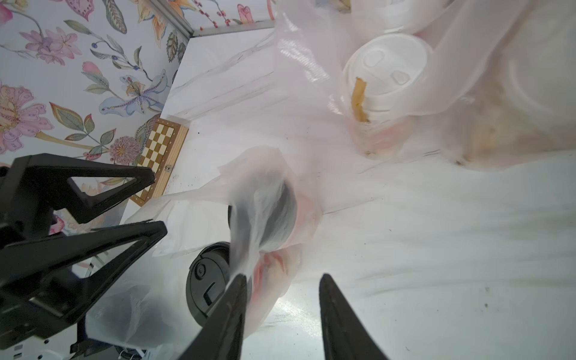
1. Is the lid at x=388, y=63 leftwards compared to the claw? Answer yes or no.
no
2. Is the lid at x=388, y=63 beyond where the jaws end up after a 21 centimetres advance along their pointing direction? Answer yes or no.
no
